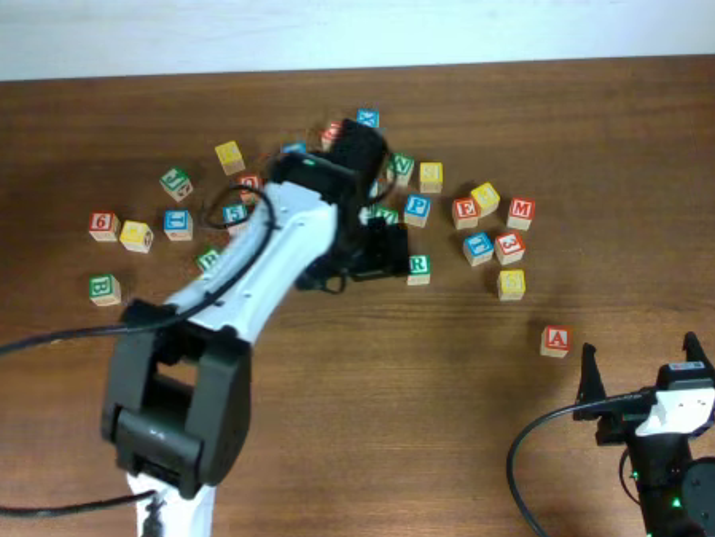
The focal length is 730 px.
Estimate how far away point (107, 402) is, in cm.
51.5
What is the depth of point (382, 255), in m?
0.806
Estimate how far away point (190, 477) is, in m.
0.518
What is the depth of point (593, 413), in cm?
72.8
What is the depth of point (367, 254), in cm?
80.5
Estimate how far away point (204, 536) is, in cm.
64.7
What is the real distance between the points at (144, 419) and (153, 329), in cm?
7.1
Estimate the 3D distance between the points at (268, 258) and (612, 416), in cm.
37.0
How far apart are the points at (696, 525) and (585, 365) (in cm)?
20.7
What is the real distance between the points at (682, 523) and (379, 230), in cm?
41.9
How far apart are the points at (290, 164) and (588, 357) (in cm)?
36.2
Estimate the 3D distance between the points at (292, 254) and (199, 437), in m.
0.166
